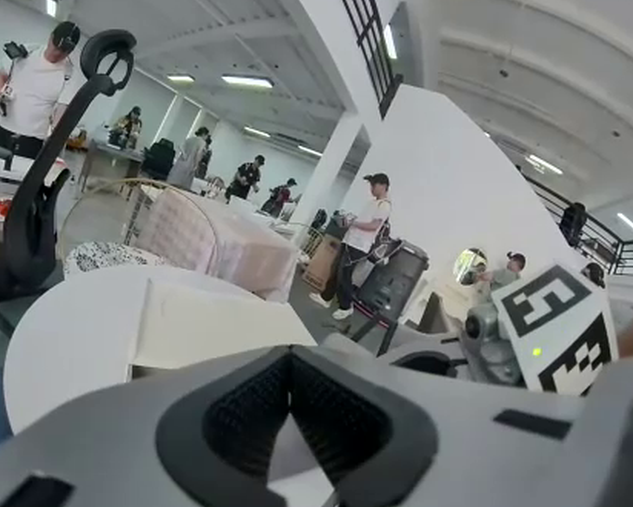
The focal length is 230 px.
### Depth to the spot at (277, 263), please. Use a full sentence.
The distance between the camera and the spot at (277, 263) comes out to 123 cm.

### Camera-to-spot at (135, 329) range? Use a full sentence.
Relative to the camera, the spot at (135, 329) sits at a depth of 18 cm.

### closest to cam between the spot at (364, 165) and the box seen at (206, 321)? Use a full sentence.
Of the two, the spot at (364, 165) and the box seen at (206, 321), the one nearest the camera is the box seen at (206, 321).

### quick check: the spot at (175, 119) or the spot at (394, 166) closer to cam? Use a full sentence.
In the comparison between the spot at (175, 119) and the spot at (394, 166), the closer to the camera is the spot at (394, 166).

